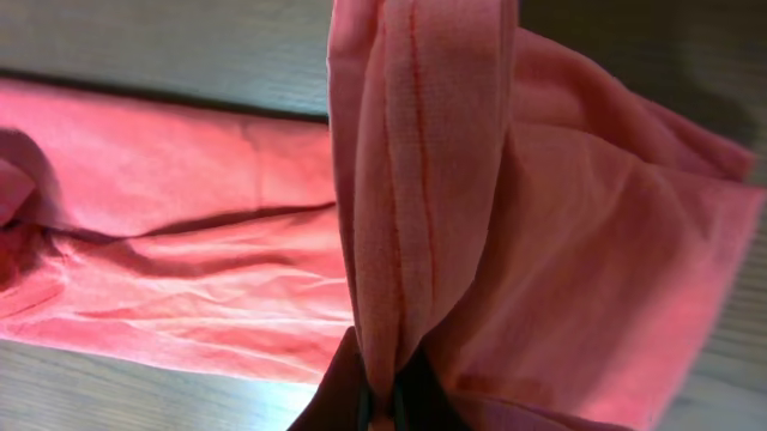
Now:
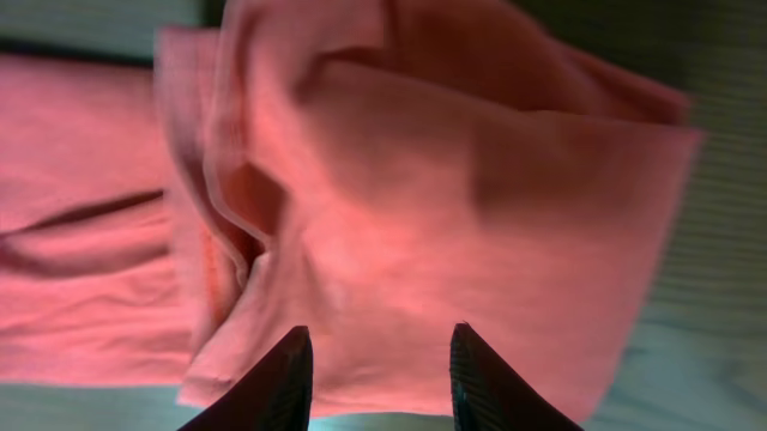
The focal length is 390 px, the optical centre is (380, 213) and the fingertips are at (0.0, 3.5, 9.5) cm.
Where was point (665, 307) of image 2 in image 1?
[719, 359]
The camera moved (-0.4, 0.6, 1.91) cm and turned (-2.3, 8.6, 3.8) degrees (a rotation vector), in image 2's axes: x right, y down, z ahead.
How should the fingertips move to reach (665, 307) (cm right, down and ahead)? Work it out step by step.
Same point in image 1: (719, 359)
Lens distortion: small
Corrected for the turn = (719, 359) rotated by (2.3, -8.6, -3.8) degrees = (631, 309)
Parallax in x = 631 - 665 = -34 px
Pixels from centre = 631 - 380 = 251 px
Depth = (focal length * move right - pixels from centre * move ahead) / parallax = (390 * (-0.4) - 251 * 1.91) / (-34) = (-156 - 479.41) / (-34) = -635.41 / (-34) = 18.7 cm
Right of the camera ~ 13.9 cm
Down from the camera ~ 4.5 cm
Offset = (right, down, depth) - fingertips = (13.9, 4.5, 18.7) - (0.0, 3.5, 9.5) = (13.9, 1.0, 9.2) cm
Between the fingers? no
